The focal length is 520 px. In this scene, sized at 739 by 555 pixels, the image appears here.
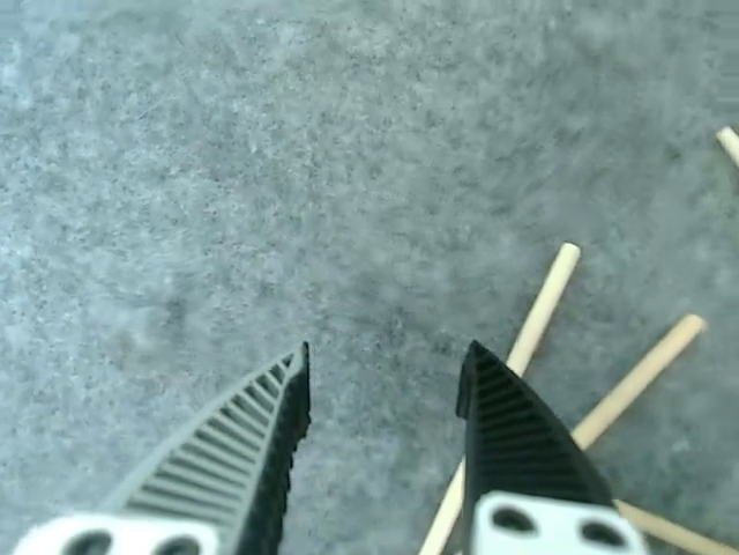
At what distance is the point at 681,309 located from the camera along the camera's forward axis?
152 millimetres

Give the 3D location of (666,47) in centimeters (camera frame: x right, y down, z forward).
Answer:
(8.9, -6.9, 15.5)

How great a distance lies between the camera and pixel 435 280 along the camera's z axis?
0.508ft

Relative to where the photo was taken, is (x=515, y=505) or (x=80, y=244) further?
(x=80, y=244)

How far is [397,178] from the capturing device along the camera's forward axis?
0.156 metres

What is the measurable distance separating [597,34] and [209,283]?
13.8 centimetres

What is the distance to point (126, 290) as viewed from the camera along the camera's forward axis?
158 millimetres

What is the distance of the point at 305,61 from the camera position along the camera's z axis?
158 millimetres

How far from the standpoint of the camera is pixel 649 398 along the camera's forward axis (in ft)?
0.500

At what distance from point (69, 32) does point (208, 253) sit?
0.081 metres

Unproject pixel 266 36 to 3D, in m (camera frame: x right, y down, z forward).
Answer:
(-0.031, -0.074, 0.159)

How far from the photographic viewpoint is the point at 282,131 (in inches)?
6.21

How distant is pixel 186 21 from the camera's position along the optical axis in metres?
0.160

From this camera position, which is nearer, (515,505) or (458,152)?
(515,505)

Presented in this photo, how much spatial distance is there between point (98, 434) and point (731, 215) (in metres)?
0.198

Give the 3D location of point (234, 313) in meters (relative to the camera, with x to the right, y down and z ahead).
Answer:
(-0.040, 0.010, 0.156)

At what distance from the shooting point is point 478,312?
0.506ft

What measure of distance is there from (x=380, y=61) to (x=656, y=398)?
0.128 meters

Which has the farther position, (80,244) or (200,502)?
(80,244)

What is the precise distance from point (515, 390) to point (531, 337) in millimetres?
46

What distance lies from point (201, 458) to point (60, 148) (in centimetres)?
11.9
